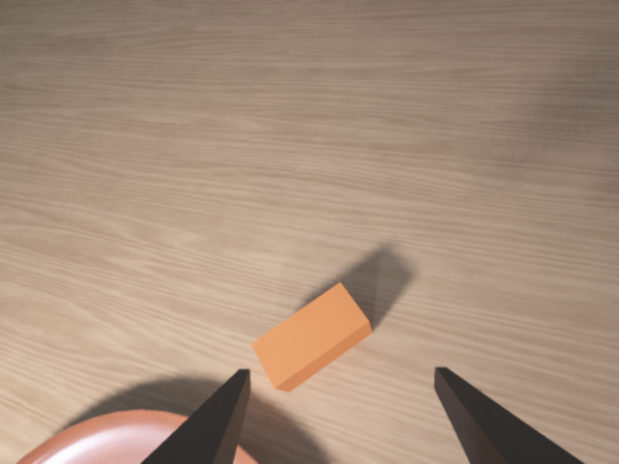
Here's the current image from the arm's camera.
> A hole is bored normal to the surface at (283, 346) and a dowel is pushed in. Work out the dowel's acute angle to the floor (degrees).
90 degrees
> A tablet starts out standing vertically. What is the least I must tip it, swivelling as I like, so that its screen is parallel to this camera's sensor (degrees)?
60 degrees
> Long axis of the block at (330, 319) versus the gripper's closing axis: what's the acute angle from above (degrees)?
32 degrees
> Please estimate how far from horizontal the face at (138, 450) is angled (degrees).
16 degrees
